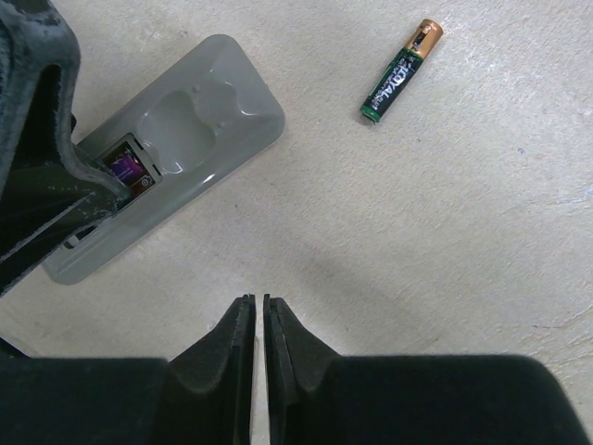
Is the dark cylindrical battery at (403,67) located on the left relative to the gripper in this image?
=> No
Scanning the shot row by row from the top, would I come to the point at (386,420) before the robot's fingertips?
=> No
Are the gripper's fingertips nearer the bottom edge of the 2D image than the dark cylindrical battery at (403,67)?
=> Yes
